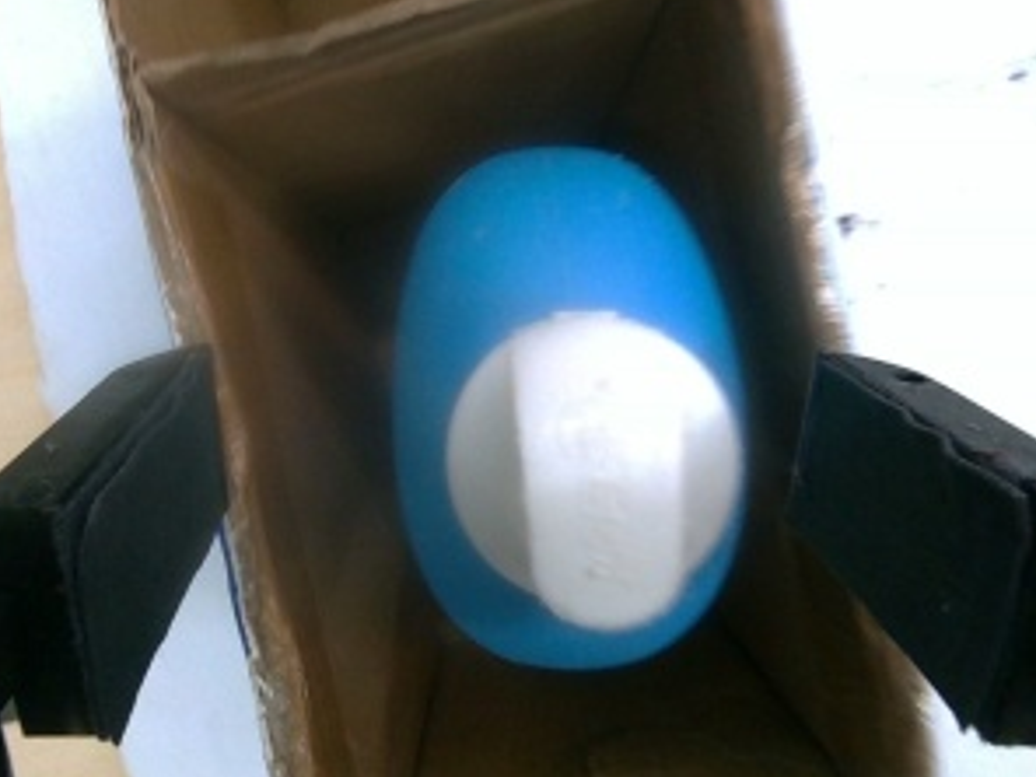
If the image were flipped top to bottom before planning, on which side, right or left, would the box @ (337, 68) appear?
left

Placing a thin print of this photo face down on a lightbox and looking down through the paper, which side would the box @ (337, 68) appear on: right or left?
right

